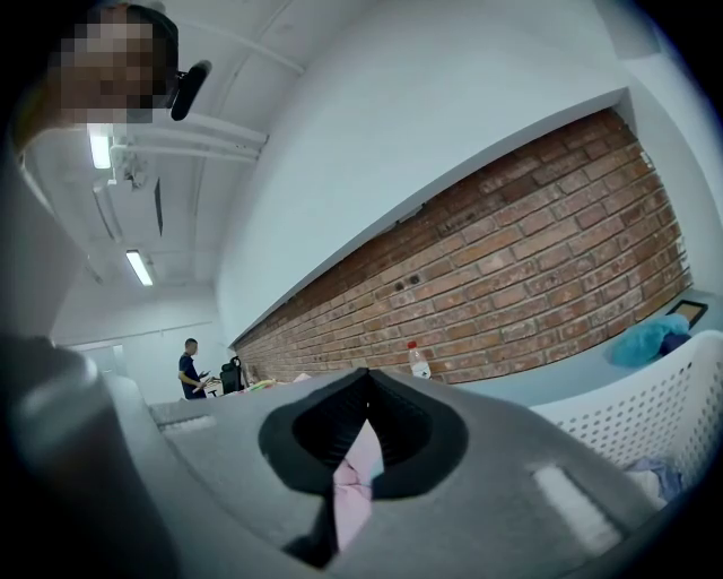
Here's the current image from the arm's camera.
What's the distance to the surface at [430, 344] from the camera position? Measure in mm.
The surface at [430, 344] sits about 614 mm away.

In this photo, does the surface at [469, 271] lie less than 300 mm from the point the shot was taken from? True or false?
false

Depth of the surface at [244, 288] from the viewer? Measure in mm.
That's 1572 mm.

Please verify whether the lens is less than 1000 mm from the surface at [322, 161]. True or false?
true

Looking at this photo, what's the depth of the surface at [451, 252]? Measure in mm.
Roughly 543 mm.

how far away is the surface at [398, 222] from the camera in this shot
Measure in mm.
Roughly 650 mm.

